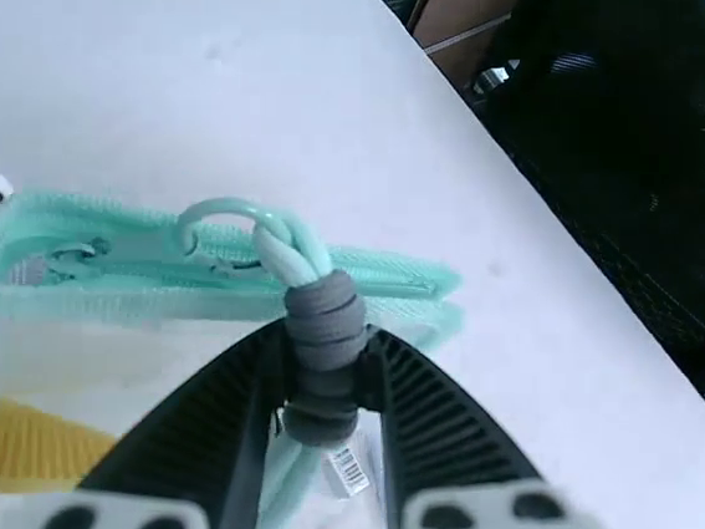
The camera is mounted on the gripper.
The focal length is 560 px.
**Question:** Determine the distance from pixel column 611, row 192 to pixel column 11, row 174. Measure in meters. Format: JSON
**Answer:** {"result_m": 0.552}

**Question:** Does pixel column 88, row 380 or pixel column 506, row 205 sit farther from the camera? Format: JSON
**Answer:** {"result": "pixel column 506, row 205"}

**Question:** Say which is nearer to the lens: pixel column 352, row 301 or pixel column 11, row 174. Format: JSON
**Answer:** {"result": "pixel column 352, row 301"}

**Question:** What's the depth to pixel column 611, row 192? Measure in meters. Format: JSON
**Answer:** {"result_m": 0.604}

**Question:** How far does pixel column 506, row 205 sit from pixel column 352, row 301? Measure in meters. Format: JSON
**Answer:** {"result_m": 0.392}

